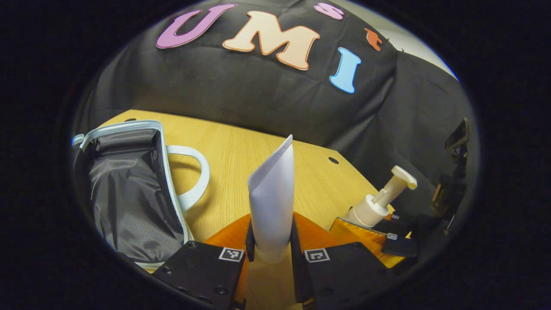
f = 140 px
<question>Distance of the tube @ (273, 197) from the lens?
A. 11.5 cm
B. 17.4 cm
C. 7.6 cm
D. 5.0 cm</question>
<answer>C. 7.6 cm</answer>
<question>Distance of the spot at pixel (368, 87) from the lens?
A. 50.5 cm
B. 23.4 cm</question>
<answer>A. 50.5 cm</answer>
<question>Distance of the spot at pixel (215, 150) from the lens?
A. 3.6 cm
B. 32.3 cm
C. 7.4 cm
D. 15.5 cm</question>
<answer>B. 32.3 cm</answer>
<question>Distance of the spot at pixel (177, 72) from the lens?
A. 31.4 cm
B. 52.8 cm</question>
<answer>A. 31.4 cm</answer>
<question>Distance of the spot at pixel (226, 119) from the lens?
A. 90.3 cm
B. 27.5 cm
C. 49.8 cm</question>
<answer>C. 49.8 cm</answer>
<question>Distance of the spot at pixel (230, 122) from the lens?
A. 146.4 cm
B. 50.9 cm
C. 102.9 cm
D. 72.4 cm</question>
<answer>B. 50.9 cm</answer>
